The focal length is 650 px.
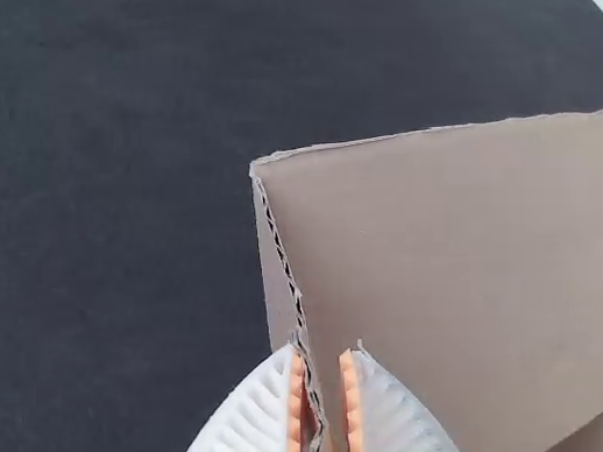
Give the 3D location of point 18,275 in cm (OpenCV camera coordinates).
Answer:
(-13.7, 2.2, 28.0)

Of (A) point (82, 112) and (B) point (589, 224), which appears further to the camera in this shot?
(A) point (82, 112)

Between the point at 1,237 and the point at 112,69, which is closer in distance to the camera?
the point at 1,237

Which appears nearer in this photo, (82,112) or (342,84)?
(82,112)

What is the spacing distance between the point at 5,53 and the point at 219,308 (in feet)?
0.706

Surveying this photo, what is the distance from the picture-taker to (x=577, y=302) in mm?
212

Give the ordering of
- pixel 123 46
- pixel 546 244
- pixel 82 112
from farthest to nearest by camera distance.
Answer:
pixel 123 46 > pixel 82 112 > pixel 546 244

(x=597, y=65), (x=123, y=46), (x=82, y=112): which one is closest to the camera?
(x=82, y=112)

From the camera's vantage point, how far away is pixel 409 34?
0.473 meters

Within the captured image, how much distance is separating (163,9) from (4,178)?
0.561ft

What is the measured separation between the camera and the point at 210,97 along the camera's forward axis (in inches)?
14.76

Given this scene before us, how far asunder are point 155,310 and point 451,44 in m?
0.324

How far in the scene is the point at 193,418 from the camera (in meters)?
0.272

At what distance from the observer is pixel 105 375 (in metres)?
0.269

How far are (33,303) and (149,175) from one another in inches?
3.79

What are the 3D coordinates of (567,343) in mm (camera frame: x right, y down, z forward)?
(94, 41, 209)

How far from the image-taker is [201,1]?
1.387 feet

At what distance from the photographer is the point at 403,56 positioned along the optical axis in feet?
1.490

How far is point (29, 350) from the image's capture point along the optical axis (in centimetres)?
26.3

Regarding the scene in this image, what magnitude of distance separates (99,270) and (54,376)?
0.193ft

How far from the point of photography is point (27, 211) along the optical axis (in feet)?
0.982

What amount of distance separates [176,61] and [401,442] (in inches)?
12.84

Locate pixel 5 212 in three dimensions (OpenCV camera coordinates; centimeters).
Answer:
(-15.2, -0.8, 29.5)
